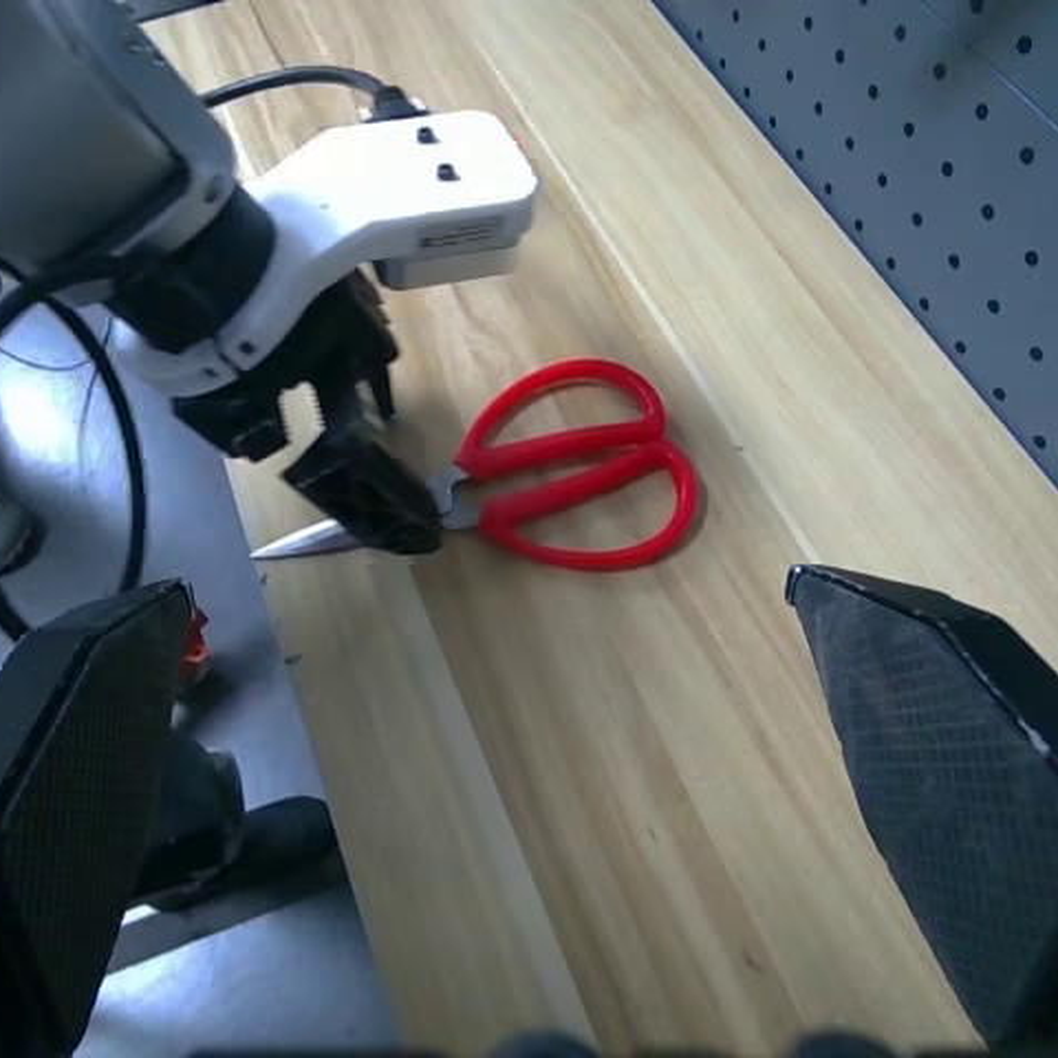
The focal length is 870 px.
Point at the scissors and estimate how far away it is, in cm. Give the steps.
Position in the image: (642, 450)
Opposite edges: (459, 528), (664, 434)
Span in the image = sqrt((664 - 459)^2 + (528 - 434)^2) = 226 px
Actual span ≈ 8.7 cm
Distance from the camera = focal length * actual span / span in the image = 870 * 8.7 / 226 = 33.5 cm
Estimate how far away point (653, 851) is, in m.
0.268
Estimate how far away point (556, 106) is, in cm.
43.1
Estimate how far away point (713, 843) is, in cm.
26.8
